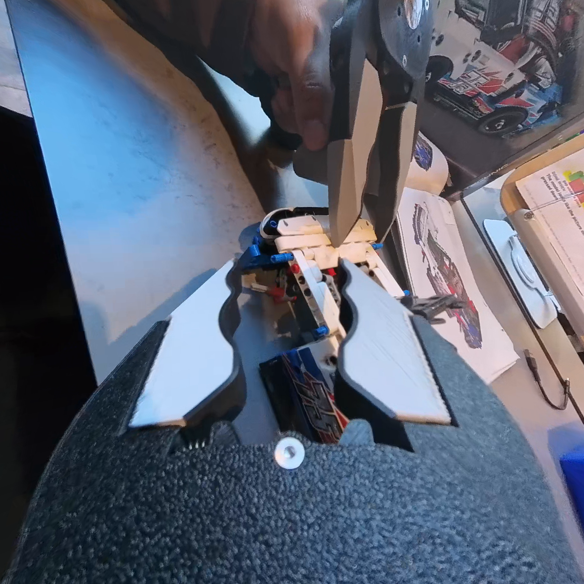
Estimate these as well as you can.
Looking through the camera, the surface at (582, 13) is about 28.4cm away.
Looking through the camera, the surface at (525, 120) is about 33.6cm away.
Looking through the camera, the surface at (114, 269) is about 14.4cm away.
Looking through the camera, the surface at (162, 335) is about 8.5cm away.
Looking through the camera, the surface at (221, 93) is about 23.8cm away.
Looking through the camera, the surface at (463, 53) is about 37.5cm away.
